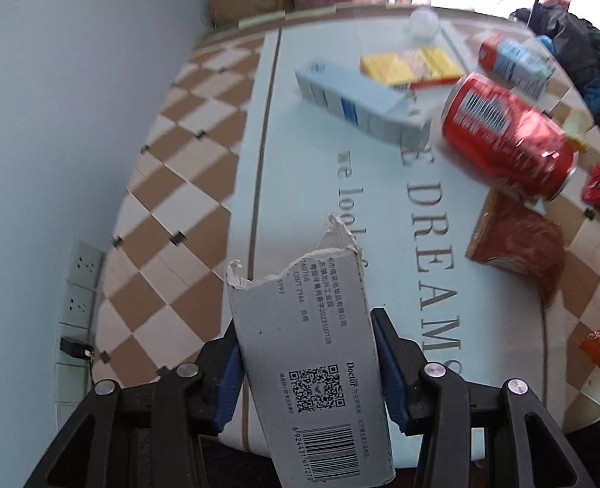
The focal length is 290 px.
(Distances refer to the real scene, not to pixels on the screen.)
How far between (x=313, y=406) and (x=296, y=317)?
1.25 inches

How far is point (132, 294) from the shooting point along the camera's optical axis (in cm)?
22.3

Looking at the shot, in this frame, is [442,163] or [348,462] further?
[442,163]

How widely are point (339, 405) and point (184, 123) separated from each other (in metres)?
0.303

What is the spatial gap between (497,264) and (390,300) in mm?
82

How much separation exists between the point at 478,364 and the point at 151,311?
246mm

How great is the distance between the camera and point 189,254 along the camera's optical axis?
0.730 ft

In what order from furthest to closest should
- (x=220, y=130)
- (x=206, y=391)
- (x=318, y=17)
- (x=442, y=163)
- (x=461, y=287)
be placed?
(x=318, y=17), (x=220, y=130), (x=442, y=163), (x=461, y=287), (x=206, y=391)

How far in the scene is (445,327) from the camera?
16.4 cm

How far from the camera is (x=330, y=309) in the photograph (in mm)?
92

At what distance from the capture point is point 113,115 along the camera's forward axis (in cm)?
50.1

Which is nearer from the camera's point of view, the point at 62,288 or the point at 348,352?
the point at 348,352

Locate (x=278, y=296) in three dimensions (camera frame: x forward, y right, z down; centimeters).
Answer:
(9.4, -0.7, 1.7)

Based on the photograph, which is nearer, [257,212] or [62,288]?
[257,212]

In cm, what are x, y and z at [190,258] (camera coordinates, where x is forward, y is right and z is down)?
(22.1, -8.7, 1.2)

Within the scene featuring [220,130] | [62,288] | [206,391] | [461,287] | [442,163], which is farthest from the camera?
[62,288]

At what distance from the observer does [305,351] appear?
0.297 ft

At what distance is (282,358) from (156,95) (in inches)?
31.04

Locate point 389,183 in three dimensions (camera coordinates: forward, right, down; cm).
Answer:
(20.6, 6.6, -4.5)

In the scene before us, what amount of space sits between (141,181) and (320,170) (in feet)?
0.617

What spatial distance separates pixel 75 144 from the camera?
41.7 centimetres

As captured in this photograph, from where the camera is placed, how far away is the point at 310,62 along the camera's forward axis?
0.275 m

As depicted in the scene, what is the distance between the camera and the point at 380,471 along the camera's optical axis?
82 millimetres
